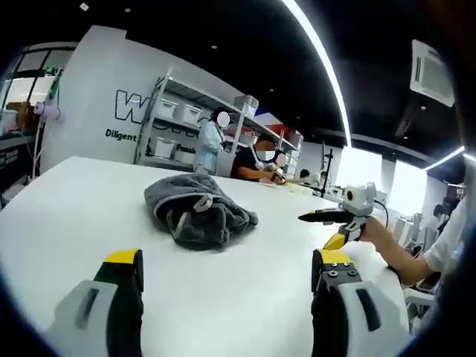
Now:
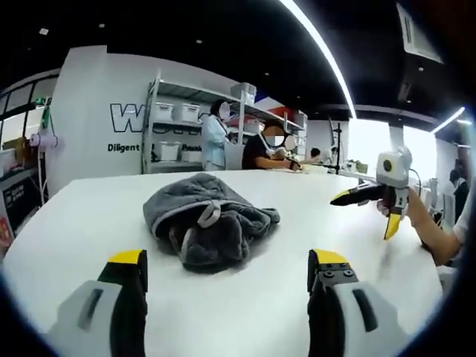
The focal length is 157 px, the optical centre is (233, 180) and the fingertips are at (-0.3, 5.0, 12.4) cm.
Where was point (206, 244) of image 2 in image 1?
[196, 225]
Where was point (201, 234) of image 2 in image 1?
[194, 217]
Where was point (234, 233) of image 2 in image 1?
[219, 220]
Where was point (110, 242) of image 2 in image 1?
[107, 222]
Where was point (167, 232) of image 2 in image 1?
[165, 213]
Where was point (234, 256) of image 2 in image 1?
[217, 239]
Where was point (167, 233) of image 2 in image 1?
[165, 214]
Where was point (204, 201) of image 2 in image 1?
[201, 192]
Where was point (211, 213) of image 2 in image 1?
[205, 202]
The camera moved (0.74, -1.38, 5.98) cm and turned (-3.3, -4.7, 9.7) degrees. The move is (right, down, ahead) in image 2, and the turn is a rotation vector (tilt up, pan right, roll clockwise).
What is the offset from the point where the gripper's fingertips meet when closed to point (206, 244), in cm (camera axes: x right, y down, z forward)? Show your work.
Match in image 1: (196, 225)
Lens distortion: small
Without the rotation = (196, 225) rotated by (3.3, 4.7, -9.7) degrees = (217, 219)
Shift in y = 219 - 244 = -25 px
Pixels from centre = 219 - 180 = 39 px
Depth = (focal length * move down - pixels from centre * move ahead) / shift = (157 * (-1.38) - 39 * 5.98) / (-25) = (-216.66 - 233.22) / (-25) = -449.88 / (-25) = 18.0 cm
Right of the camera ~ -3.4 cm
Down from the camera ~ 7.9 cm
From the fingertips = (right, down, depth) - fingertips = (-3.4, 7.9, 18.0) - (-0.3, 5.0, 12.4) = (-3.1, 2.9, 5.6) cm
Between the fingers? no
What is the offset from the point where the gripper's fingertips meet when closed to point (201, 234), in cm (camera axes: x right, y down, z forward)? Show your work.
Match in image 1: (194, 217)
Lens distortion: small
Without the rotation = (194, 217) rotated by (3.3, 4.7, -9.7) degrees = (214, 212)
Shift in y = 212 - 234 = -22 px
Pixels from centre = 212 - 180 = 32 px
Depth = (focal length * move down - pixels from centre * move ahead) / shift = (157 * (-1.38) - 32 * 5.98) / (-22) = (-216.66 - 191.36) / (-22) = -408.02 / (-22) = 18.5 cm
Right of the camera ~ -3.9 cm
Down from the camera ~ 6.8 cm
From the fingertips = (right, down, depth) - fingertips = (-3.9, 6.8, 18.5) - (-0.3, 5.0, 12.4) = (-3.6, 1.8, 6.1) cm
Between the fingers? no
